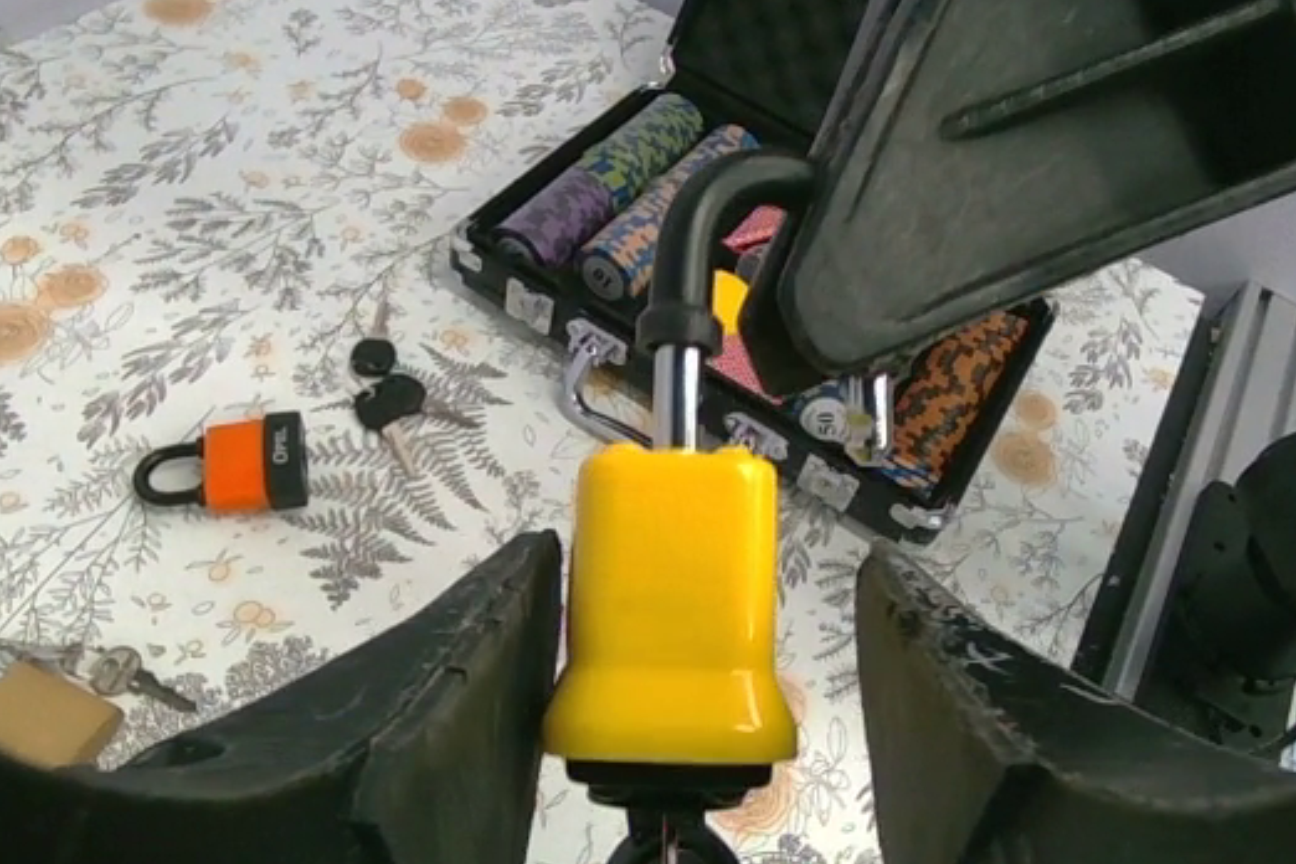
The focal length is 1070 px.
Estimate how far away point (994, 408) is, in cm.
57.7
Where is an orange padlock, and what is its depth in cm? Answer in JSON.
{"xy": [254, 475], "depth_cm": 46.9}
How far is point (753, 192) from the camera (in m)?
0.13
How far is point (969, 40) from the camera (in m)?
0.14
